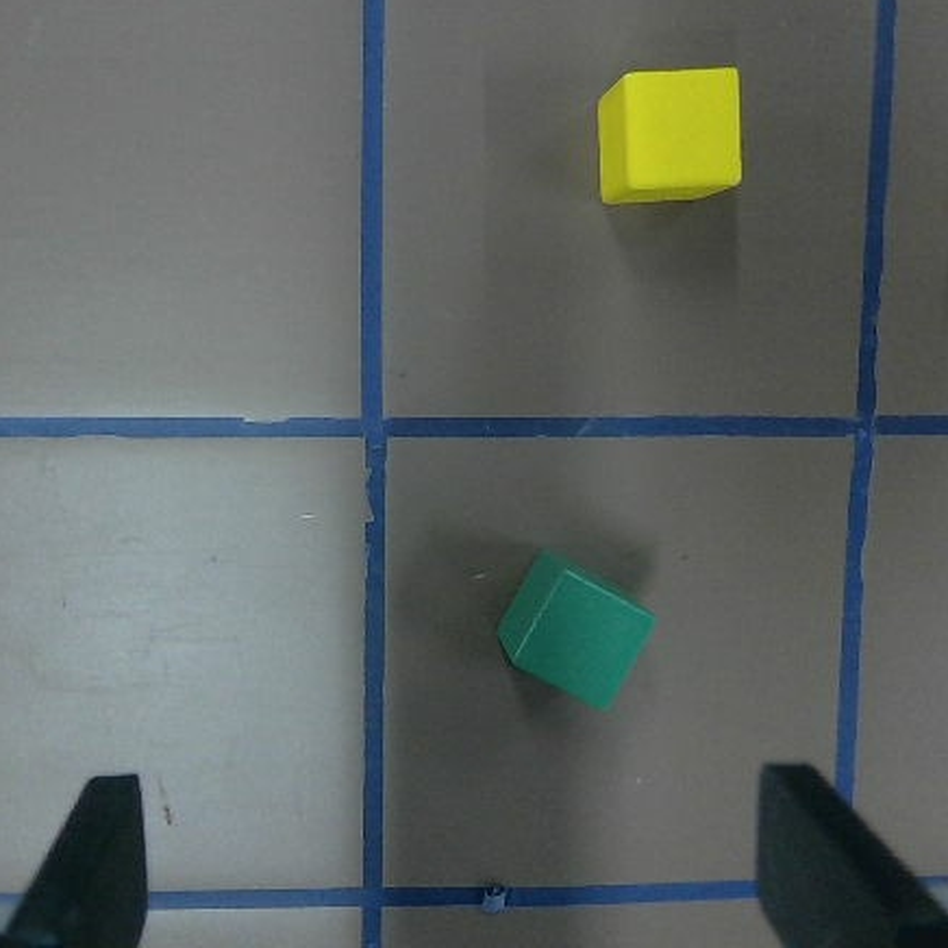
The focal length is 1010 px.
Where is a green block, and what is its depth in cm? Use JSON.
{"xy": [572, 631], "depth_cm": 45.0}
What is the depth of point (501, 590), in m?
0.499
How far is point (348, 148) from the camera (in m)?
0.477
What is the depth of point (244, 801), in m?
0.505
